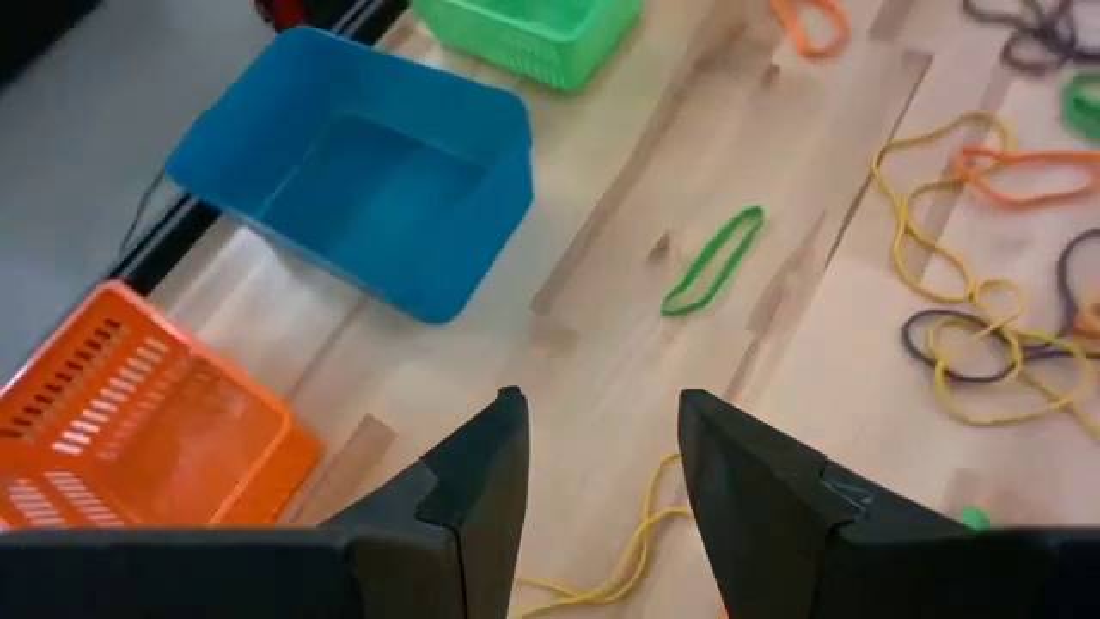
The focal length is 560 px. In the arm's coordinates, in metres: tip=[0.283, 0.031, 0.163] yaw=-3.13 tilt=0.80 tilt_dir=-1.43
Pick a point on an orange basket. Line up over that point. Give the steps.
Orange basket: at (150, 441)
Going straight down, the gripper lands at: (625, 508)
Offset right in the picture ≈ -0.271 m
Offset up in the picture ≈ 0.039 m
Picture right, in the arm's axes = (cos(yaw), sin(yaw)) = (cos(-3.13), sin(-3.13)) = (-1.000, -0.012)
Picture up, in the arm's axes = (-sin(yaw), cos(yaw)) = (0.012, -1.000)
Move = offset right × picture right + offset up × picture up = -0.271 × (-1.000, -0.012) + 0.039 × (0.012, -1.000) = (0.271, -0.036) m
New position = tip + move = (0.283, 0.031) + (0.271, -0.036) = (0.554, -0.005) m
Distance to move = √(0.271² + (-0.036)²) = 0.273 m
Lined up before the move (within 0.02 m)? 0.273 ≥ 0.02, so no
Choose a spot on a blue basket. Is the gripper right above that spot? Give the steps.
Blue basket: at (356, 148)
Going straight down, the gripper lands at: (625, 508)
Offset right in the picture ≈ -0.170 m
Offset up in the picture ≈ 0.235 m
Picture right, in the arm's axes = (cos(yaw), sin(yaw)) = (cos(-3.13), sin(-3.13)) = (-1.000, -0.012)
Picture up, in the arm's axes = (-sin(yaw), cos(yaw)) = (0.012, -1.000)
Move = offset right × picture right + offset up × picture up = -0.170 × (-1.000, -0.012) + 0.235 × (0.012, -1.000) = (0.173, -0.233) m
New position = tip + move = (0.283, 0.031) + (0.173, -0.233) = (0.456, -0.202) m
Distance to move = √(0.173² + (-0.233)²) = 0.290 m
Lined up (within 0.02 m)? 0.290 ≥ 0.02, so no
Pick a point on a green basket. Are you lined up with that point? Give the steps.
Green basket: at (547, 40)
Going straight down, the gripper lands at: (625, 508)
Offset right in the picture ≈ -0.030 m
Offset up in the picture ≈ 0.251 m
Picture right, in the arm's axes = (cos(yaw), sin(yaw)) = (cos(-3.13), sin(-3.13)) = (-1.000, -0.012)
Picture up, in the arm's axes = (-sin(yaw), cos(yaw)) = (0.012, -1.000)
Move = offset right × picture right + offset up × picture up = -0.030 × (-1.000, -0.012) + 0.251 × (0.012, -1.000) = (0.033, -0.251) m
New position = tip + move = (0.283, 0.031) + (0.033, -0.251) = (0.316, -0.220) m
Distance to move = √(0.033² + (-0.251)²) = 0.253 m
Lined up (within 0.02 m)? 0.253 ≥ 0.02, so no
